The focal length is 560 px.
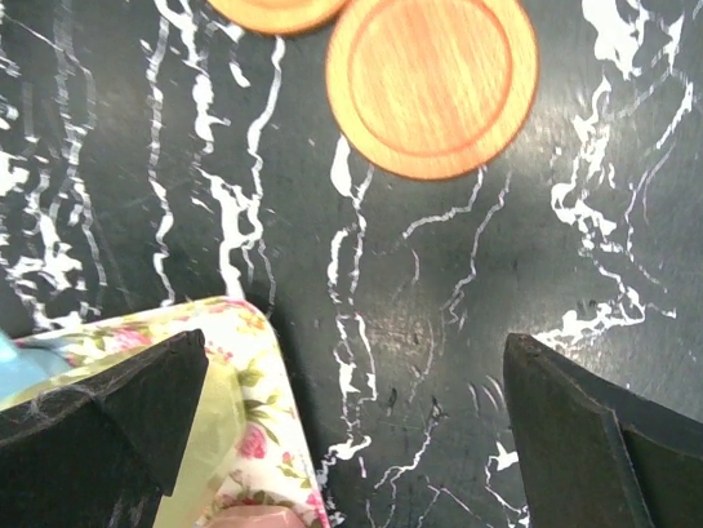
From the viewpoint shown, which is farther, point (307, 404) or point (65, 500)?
point (307, 404)

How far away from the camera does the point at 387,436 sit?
277mm

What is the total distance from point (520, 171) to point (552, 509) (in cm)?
16.7

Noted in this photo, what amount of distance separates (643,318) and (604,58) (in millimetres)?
113

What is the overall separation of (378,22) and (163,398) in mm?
183

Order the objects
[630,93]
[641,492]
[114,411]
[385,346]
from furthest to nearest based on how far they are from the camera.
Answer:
[385,346] → [630,93] → [114,411] → [641,492]

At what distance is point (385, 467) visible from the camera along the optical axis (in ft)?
0.92

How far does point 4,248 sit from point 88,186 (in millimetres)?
63

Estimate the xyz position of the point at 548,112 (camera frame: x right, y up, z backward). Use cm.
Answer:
(8.4, 6.4, -23.6)

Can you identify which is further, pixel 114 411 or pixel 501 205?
pixel 501 205

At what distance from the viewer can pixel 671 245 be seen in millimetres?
234

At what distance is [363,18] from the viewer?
239 mm

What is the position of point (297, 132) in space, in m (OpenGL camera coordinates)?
(-0.025, 0.060, -0.261)

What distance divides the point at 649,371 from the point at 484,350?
0.07 meters

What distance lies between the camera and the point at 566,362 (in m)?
0.12

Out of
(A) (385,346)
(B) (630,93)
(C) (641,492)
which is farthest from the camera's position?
(A) (385,346)

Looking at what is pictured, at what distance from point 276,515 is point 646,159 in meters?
0.24

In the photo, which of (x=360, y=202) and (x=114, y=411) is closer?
(x=114, y=411)

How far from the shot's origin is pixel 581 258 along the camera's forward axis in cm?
24.3

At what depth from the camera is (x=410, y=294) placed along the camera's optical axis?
26.2 centimetres

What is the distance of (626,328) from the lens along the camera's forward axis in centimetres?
24.3

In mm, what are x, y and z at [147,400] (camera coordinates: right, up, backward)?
(-40, -27, -112)

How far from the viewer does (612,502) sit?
0.259ft
